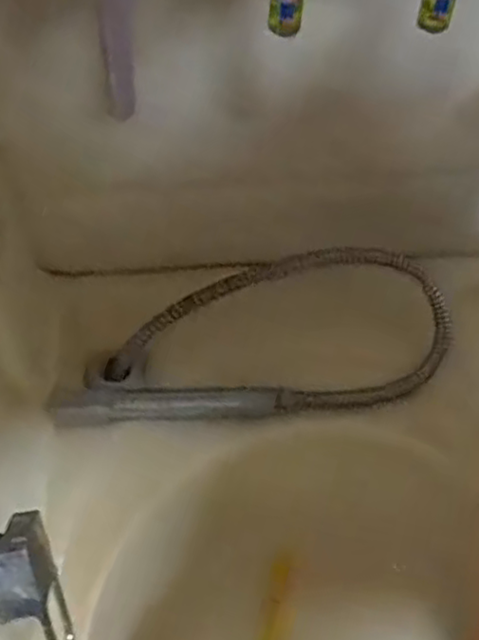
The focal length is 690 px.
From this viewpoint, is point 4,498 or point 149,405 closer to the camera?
point 4,498

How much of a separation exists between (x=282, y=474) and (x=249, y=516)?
1.83 inches

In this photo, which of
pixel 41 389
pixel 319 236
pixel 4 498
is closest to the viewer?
pixel 4 498

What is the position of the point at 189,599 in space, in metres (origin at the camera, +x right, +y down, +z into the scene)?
(-0.042, 0.235, 0.572)

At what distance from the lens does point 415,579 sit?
56.9 cm

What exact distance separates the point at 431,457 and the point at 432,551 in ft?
0.27

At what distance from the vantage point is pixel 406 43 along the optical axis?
19.53 inches

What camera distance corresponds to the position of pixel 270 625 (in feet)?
1.89

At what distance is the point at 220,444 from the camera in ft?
1.81

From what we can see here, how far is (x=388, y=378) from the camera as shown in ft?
2.12

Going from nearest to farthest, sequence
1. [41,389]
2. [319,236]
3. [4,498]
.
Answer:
[4,498] < [41,389] < [319,236]

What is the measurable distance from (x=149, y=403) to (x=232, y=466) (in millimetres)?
88

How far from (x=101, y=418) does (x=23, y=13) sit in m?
0.28

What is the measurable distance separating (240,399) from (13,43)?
0.951ft

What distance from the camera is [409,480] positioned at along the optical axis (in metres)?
0.55

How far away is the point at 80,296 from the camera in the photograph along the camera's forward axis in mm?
609

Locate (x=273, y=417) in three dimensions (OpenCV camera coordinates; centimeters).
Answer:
(2.7, 7.8, 54.6)

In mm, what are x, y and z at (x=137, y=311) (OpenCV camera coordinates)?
(-93, -7, 630)

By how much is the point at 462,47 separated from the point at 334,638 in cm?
47.8

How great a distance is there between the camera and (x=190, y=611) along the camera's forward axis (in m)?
0.57

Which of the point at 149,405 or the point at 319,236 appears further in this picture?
the point at 319,236

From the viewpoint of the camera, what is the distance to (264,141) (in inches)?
21.15
